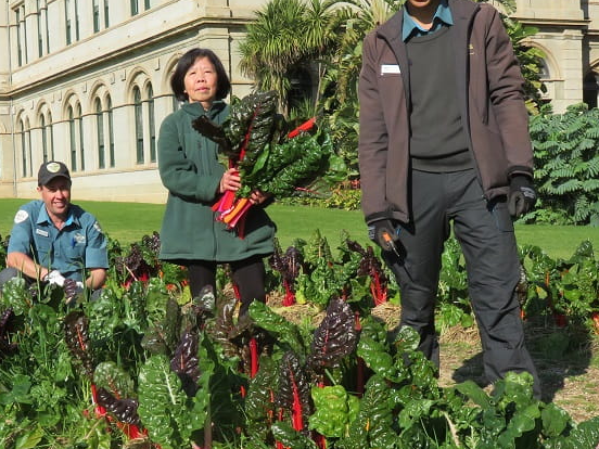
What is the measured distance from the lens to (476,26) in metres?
4.47

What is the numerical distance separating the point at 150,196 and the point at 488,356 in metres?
27.1

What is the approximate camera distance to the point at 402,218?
4.53 meters

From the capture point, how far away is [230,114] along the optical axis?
4.93 meters

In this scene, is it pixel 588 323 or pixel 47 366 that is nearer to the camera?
pixel 47 366

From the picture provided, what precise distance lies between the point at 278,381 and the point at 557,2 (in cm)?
2895

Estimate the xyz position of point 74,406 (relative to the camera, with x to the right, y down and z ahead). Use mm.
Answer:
(-1072, 866, 5068)

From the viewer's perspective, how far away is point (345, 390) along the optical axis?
3669mm

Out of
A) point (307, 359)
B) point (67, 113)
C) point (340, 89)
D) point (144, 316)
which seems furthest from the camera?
point (67, 113)

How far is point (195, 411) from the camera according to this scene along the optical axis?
3.99 metres

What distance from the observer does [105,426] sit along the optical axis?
487 cm

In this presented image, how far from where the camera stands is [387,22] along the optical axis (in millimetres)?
4812

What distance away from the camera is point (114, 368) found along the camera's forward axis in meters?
4.68

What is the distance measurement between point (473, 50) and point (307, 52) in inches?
863

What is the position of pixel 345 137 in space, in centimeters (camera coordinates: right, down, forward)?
(100, -190, 2350)

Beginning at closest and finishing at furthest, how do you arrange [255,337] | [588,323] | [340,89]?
[255,337] < [588,323] < [340,89]

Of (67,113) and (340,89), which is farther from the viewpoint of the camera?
(67,113)

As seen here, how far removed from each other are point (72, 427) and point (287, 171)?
5.18 ft

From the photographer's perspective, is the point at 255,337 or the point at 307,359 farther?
the point at 255,337

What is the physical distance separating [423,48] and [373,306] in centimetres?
371

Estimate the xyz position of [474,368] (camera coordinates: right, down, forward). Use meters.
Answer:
(1.00, 0.82, 6.21)

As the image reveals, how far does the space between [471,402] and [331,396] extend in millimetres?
824

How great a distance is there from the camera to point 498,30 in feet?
14.6
